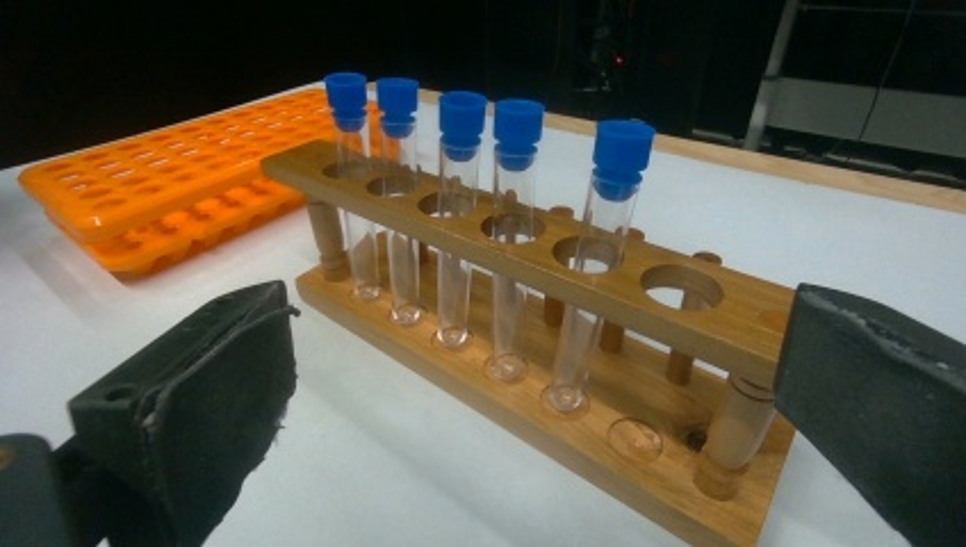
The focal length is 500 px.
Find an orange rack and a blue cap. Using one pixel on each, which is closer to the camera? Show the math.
Orange rack: at (165, 190), depth ≈ 30.0 cm
Blue cap: at (625, 137), depth ≈ 13.2 cm
Compare the depths: 13.2 < 30.0
Closer to the camera: blue cap
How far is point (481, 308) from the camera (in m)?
0.246
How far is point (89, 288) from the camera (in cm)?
30.0
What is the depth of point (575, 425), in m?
0.190
